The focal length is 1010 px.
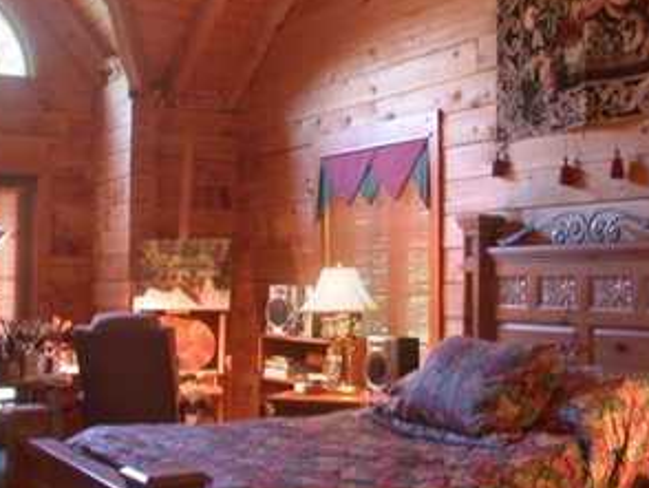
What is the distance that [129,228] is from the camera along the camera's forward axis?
6824 millimetres

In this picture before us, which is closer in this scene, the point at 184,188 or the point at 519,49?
the point at 519,49

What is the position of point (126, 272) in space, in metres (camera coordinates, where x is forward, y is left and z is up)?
(6.84, 1.33, -0.19)

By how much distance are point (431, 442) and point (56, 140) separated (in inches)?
186

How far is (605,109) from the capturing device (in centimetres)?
426

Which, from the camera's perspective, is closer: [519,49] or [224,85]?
[519,49]

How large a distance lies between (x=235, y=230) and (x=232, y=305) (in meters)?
0.56

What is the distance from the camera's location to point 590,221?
427cm

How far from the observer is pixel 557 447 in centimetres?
324

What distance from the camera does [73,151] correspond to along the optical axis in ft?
24.5

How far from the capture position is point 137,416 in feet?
17.1

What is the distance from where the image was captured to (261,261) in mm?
6960

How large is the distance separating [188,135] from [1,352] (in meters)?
2.25

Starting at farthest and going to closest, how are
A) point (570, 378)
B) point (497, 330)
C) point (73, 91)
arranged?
point (73, 91), point (497, 330), point (570, 378)

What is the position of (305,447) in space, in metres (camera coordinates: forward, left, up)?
(3.49, 0.06, -0.70)

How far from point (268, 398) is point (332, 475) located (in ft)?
8.93

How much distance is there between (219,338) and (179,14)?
2.15 m

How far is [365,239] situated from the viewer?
19.5 ft

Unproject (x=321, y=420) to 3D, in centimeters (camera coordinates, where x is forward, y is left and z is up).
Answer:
(409, 1, -71)

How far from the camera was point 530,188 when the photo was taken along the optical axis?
4.68 m

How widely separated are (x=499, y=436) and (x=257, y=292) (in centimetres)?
376

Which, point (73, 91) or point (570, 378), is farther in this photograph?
point (73, 91)

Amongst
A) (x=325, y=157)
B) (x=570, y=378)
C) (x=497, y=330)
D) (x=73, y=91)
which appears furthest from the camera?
(x=73, y=91)
